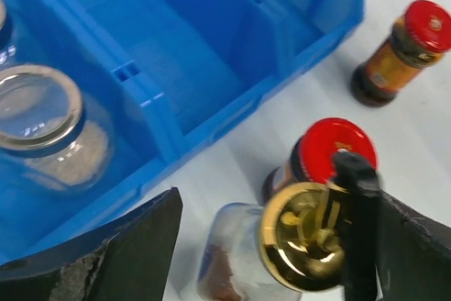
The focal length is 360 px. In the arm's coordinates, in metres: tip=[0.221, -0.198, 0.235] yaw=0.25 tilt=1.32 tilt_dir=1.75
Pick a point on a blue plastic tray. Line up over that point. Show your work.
Blue plastic tray: at (180, 27)
Spot straight below the gripper: (208, 267)
Error right in the image ≈ -0.058 m
Error up in the image ≈ 0.280 m
Image right, in the arm's axes = (cos(yaw), sin(yaw)) = (cos(0.25), sin(0.25)) = (0.969, 0.247)
Image up, in the arm's axes = (-sin(yaw), cos(yaw)) = (-0.247, 0.969)
Move = error right × image right + error up × image up = -0.058 × (0.969, 0.247) + 0.280 × (-0.247, 0.969) = (-0.125, 0.257) m
Goal = tip + move = (0.221, -0.198) + (-0.125, 0.257) = (0.096, 0.059) m
Length of the move = √((-0.125)² + 0.257²) = 0.286 m
Lined up before the move (within 0.02 m)? 0.286 ≥ 0.02, so no
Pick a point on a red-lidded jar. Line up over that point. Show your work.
Red-lidded jar: at (333, 134)
Spot straight below the gripper: (208, 267)
Error right in the image ≈ 0.076 m
Error up in the image ≈ 0.087 m
Image right, in the arm's axes = (cos(yaw), sin(yaw)) = (cos(0.25), sin(0.25)) = (0.969, 0.247)
Image up, in the arm's axes = (-sin(yaw), cos(yaw)) = (-0.247, 0.969)
Move = error right × image right + error up × image up = 0.076 × (0.969, 0.247) + 0.087 × (-0.247, 0.969) = (0.052, 0.103) m
Goal = tip + move = (0.221, -0.198) + (0.052, 0.103) = (0.273, -0.095) m
Length of the move = √(0.052² + 0.103²) = 0.115 m
Lined up before the move (within 0.02 m)? 0.115 ≥ 0.02, so no
